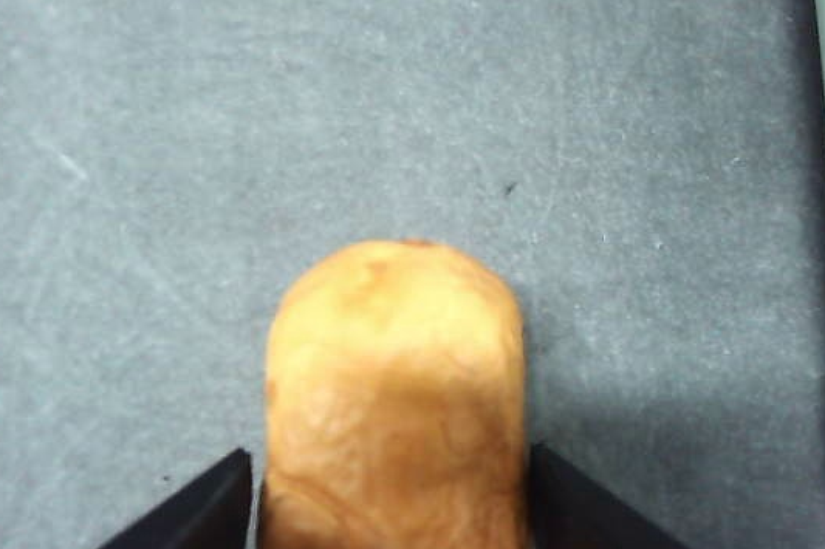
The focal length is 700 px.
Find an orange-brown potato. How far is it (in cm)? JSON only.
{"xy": [393, 446], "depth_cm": 10.9}
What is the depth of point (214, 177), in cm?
15.5
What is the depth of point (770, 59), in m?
0.170
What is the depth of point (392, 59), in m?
0.160
